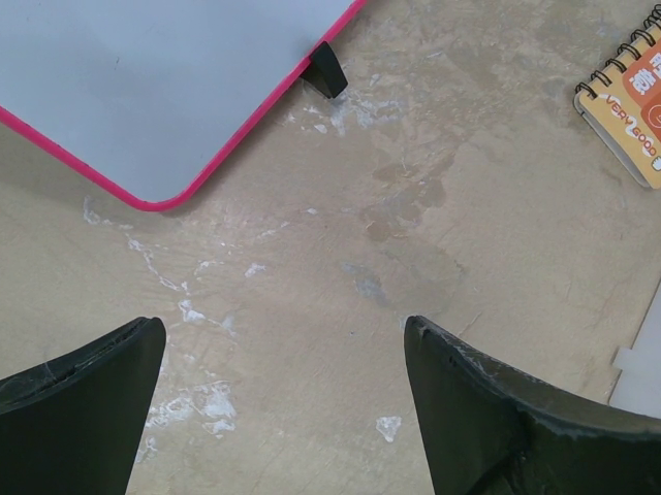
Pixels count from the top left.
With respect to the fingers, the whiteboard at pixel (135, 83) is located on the left.
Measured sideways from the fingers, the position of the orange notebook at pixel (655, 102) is 22.9 cm to the right.
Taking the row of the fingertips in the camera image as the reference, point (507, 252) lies above it.
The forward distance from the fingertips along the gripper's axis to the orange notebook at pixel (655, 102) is 17.5 cm.
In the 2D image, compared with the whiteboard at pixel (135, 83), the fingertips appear lower.
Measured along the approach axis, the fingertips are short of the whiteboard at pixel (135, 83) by 11.8 cm.
